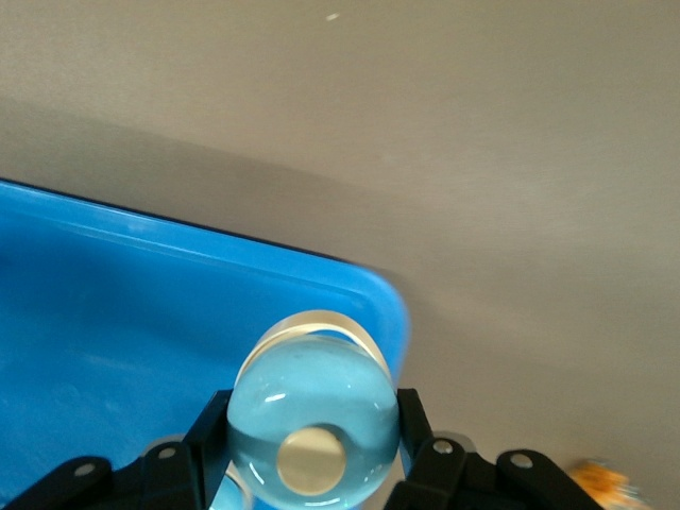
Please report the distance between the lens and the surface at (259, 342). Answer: ~5.9 inches
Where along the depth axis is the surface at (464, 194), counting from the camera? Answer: ~9.6 inches
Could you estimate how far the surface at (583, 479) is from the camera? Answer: ~10.5 inches
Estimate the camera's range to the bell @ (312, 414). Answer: ~4.8 inches
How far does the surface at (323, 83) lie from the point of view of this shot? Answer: ~9.2 inches
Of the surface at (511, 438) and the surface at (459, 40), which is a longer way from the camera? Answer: The surface at (511, 438)
